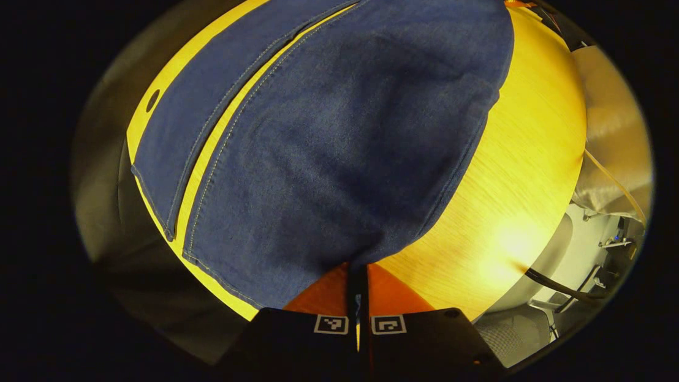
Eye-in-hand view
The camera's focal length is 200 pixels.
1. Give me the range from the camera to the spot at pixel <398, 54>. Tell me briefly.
Looks like 0.101m.
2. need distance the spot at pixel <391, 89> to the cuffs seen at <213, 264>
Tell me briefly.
Roughly 0.215m.
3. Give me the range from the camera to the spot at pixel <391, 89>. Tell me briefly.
That's 0.105m.
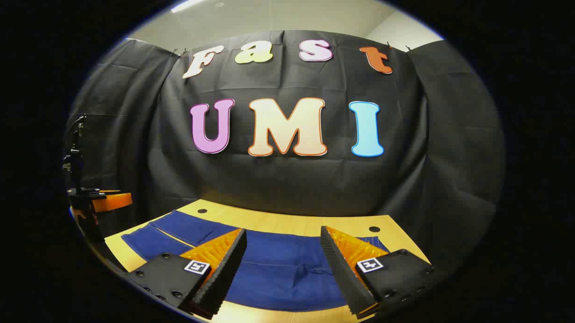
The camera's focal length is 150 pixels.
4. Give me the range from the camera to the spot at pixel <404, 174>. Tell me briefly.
Looks like 0.537m.
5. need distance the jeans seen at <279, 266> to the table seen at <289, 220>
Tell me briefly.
Roughly 0.281m.
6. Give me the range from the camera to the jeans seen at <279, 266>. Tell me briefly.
That's 0.307m.
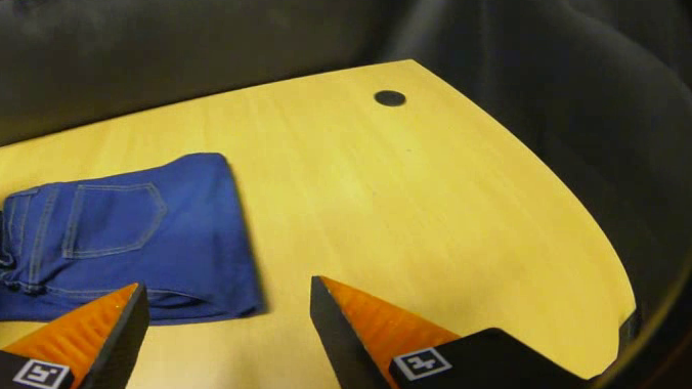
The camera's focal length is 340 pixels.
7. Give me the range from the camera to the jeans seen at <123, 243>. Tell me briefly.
Looks like 0.292m.
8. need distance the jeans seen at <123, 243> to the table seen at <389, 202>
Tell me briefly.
Roughly 0.307m.
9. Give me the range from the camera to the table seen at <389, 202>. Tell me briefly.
That's 0.391m.
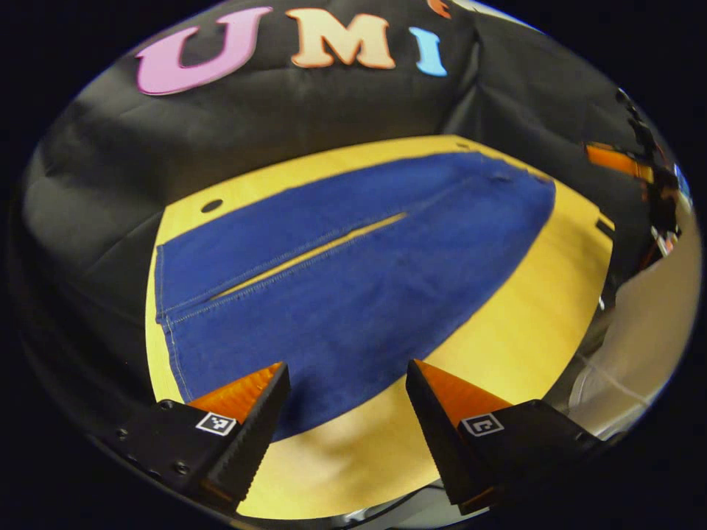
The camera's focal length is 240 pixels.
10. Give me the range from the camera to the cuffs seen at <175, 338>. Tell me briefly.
Looks like 0.179m.
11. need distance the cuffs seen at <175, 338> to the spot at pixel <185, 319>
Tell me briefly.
Roughly 0.027m.
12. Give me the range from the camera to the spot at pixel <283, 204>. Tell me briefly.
That's 0.346m.
